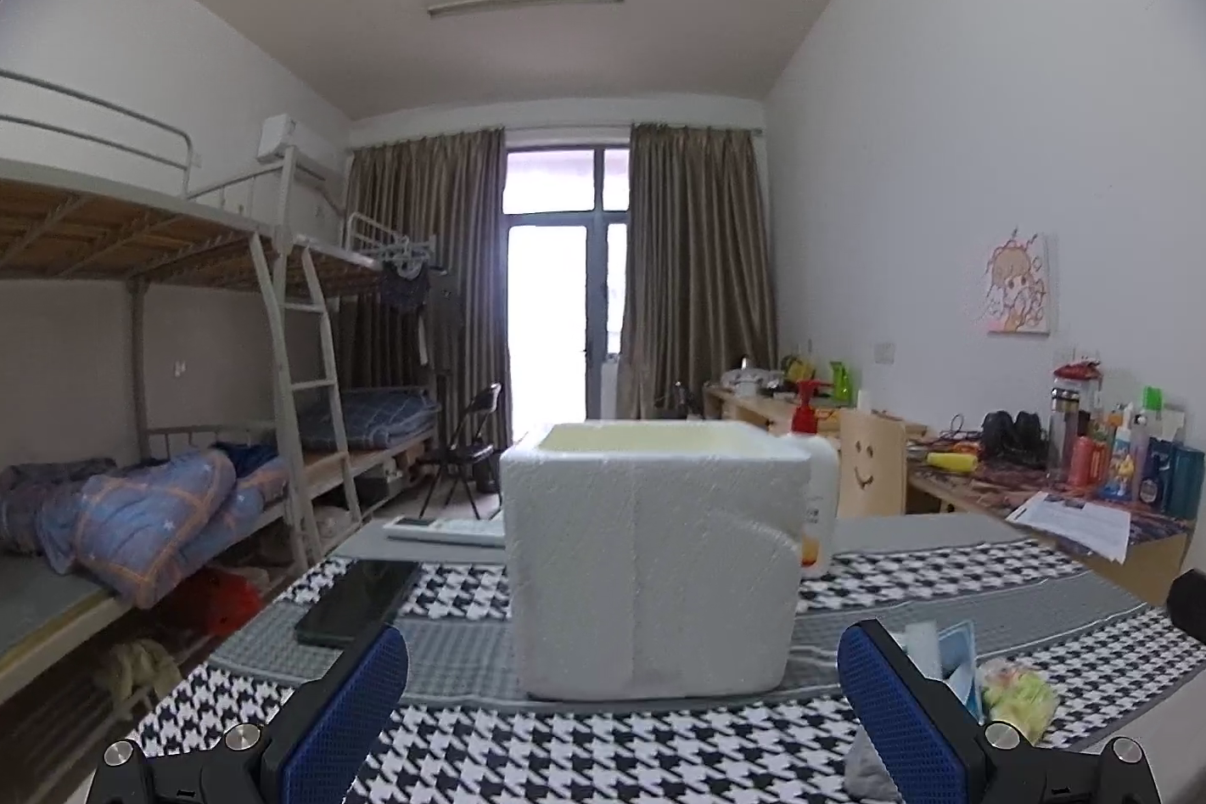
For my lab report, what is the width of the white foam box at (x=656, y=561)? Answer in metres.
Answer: Probably around 0.17 m.
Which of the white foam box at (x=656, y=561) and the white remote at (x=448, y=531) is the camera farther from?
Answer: The white remote is the farther one.
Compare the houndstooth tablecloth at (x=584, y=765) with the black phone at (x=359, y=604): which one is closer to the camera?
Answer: The nearer one is the houndstooth tablecloth.
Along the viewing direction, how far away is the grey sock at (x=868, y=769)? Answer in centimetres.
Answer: It's about 22 cm away.
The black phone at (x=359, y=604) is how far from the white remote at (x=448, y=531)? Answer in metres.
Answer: Approximately 0.18 m.
